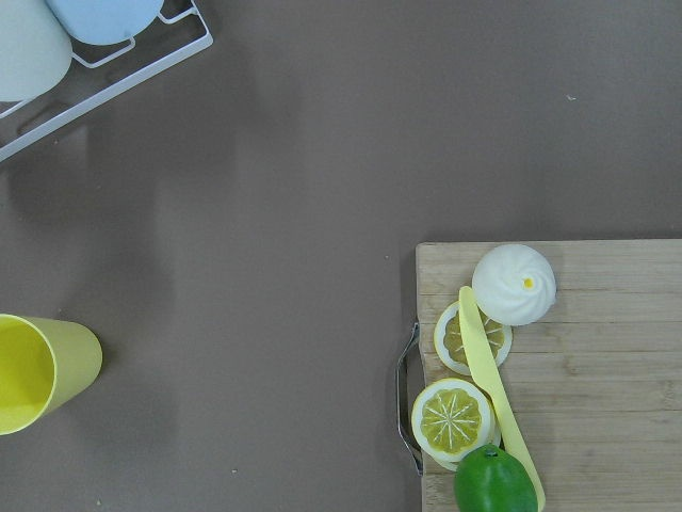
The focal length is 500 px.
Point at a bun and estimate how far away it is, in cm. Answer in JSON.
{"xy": [514, 284], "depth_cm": 34.3}
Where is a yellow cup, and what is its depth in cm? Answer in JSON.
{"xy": [32, 373], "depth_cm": 38.3}
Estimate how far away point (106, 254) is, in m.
0.402
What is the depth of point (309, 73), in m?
0.412
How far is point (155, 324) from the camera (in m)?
0.397
